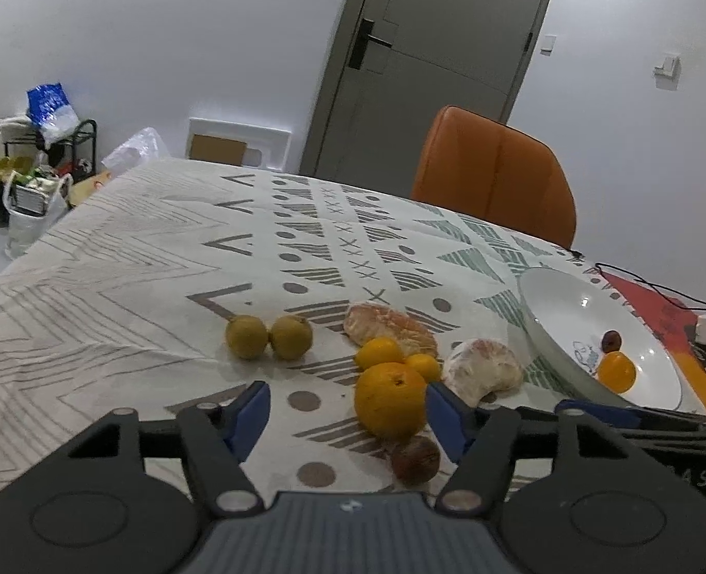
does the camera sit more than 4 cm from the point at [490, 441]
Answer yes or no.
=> yes
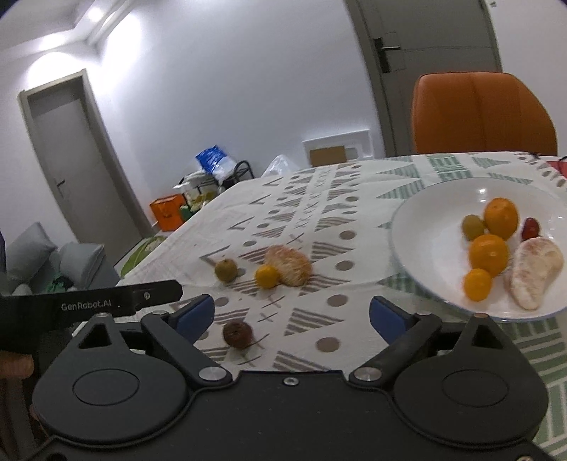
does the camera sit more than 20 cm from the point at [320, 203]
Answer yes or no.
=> yes
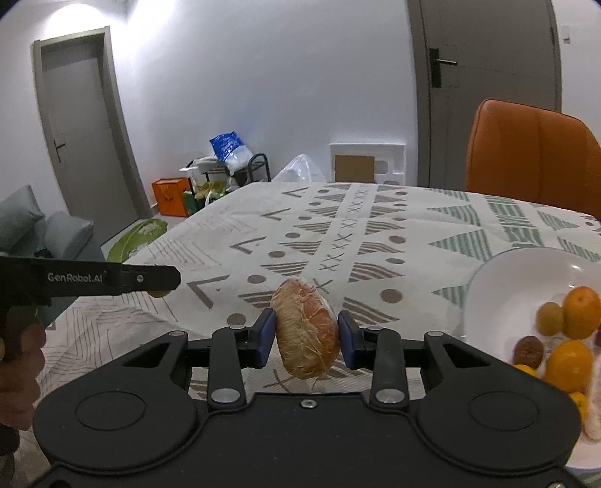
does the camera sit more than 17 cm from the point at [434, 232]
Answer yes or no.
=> yes
